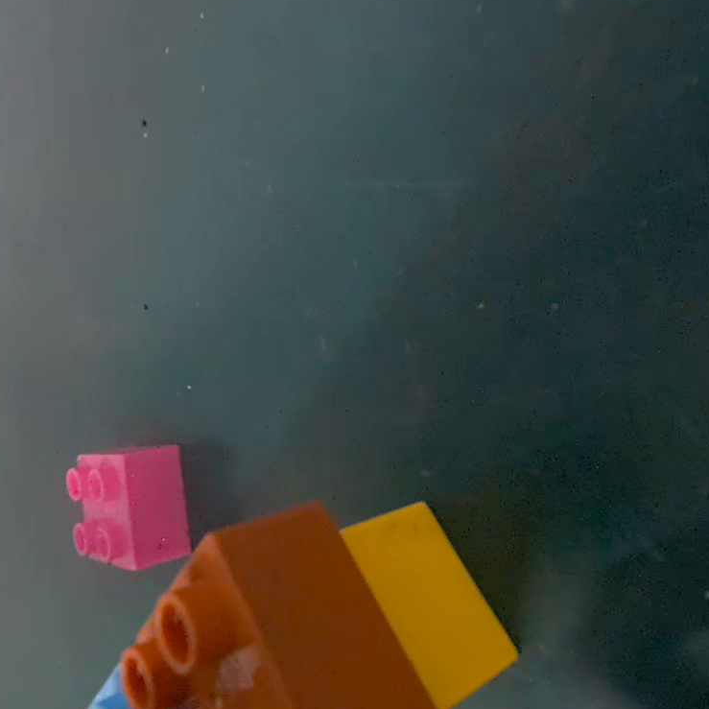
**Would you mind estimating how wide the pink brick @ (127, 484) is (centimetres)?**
Best guess: 3.3 centimetres.

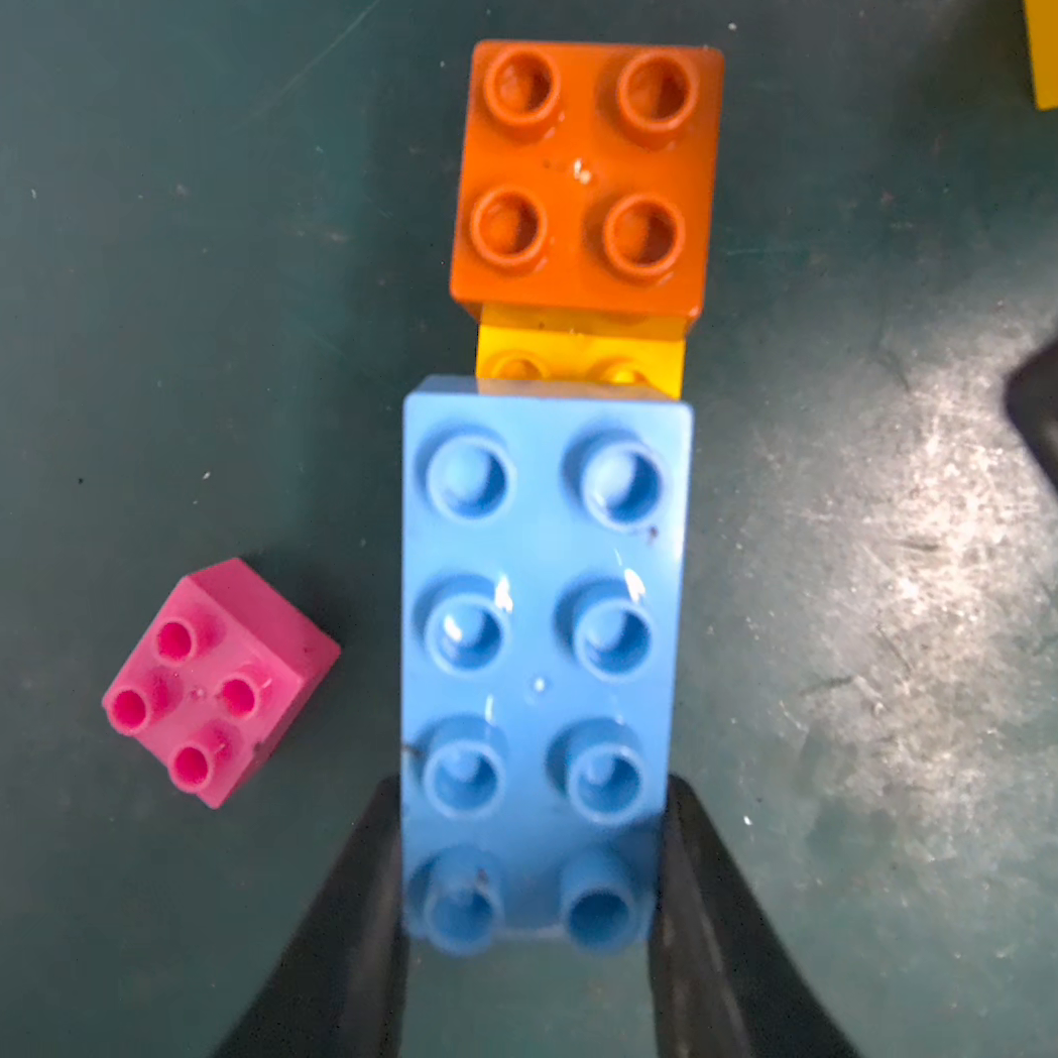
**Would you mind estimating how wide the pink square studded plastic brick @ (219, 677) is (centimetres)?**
Best guess: 3.1 centimetres.

